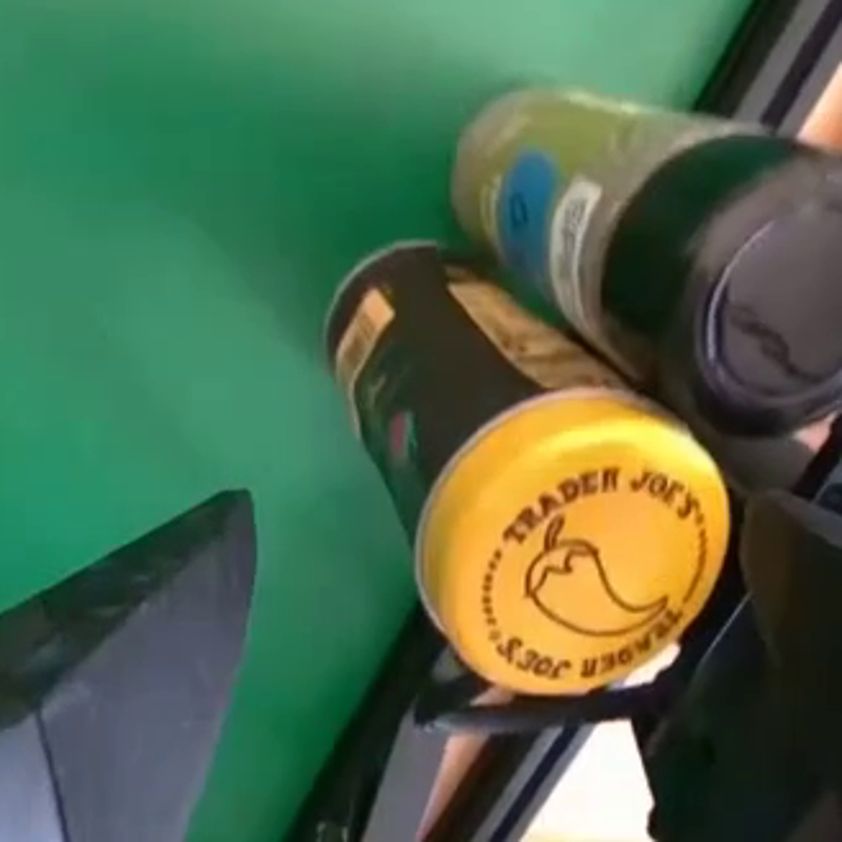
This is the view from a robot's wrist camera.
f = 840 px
How far must the end effector move forward until its tips are level with the dark-lidded jar @ 707,237, in centimeters?

Around 2.2 cm to go.

Is the dark-lidded jar @ 707,237 further left than the gripper is? Write 1 for yes and 0 for no.

0

Find: distance between gripper tips and the yellow-lidded dark jar @ 540,532. (in centimeters)

0.5 cm from the fingertips.

